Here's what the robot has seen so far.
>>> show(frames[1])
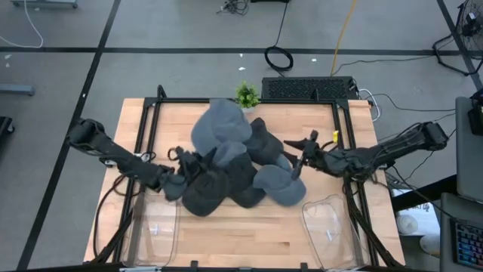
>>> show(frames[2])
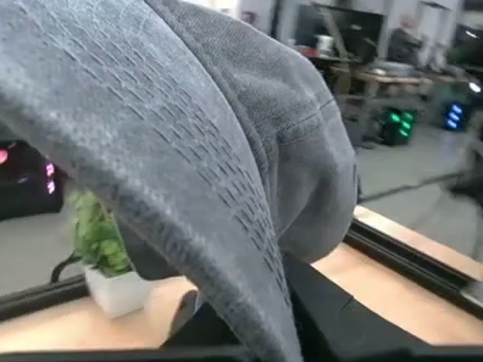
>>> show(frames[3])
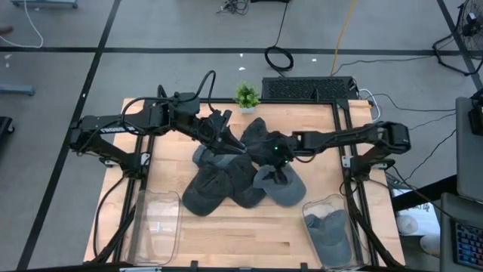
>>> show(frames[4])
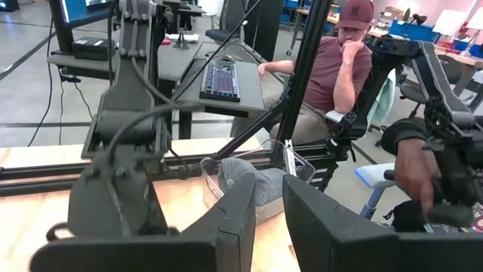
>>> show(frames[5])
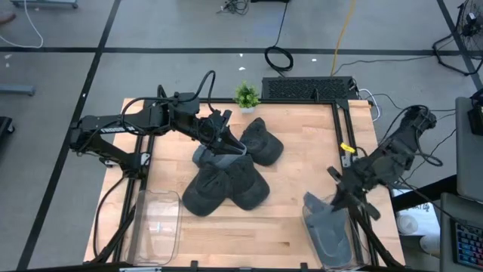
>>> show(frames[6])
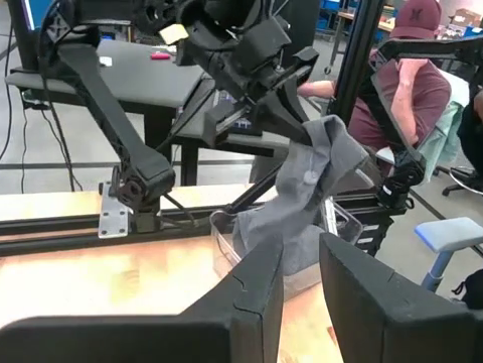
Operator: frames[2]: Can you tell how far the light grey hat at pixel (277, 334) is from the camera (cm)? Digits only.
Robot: 6.4
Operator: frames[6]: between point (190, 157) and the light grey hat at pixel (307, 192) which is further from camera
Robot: point (190, 157)
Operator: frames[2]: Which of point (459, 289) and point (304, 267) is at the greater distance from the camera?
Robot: point (459, 289)
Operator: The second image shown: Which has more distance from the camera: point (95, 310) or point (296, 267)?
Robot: point (95, 310)
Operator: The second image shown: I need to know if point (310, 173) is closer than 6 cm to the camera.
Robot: no
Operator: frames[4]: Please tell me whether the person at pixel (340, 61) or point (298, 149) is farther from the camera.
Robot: person at pixel (340, 61)
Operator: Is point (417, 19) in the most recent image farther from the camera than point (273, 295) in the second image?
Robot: yes
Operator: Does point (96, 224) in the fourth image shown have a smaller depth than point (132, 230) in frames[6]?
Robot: yes
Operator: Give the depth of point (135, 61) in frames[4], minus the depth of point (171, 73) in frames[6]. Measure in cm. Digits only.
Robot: -75.9
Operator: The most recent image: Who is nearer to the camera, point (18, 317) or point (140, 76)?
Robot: point (18, 317)
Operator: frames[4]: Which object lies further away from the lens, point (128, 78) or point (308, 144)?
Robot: point (308, 144)
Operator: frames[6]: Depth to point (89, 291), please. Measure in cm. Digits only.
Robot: 53.2
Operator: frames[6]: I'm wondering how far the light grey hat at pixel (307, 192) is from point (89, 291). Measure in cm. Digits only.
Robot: 38.3
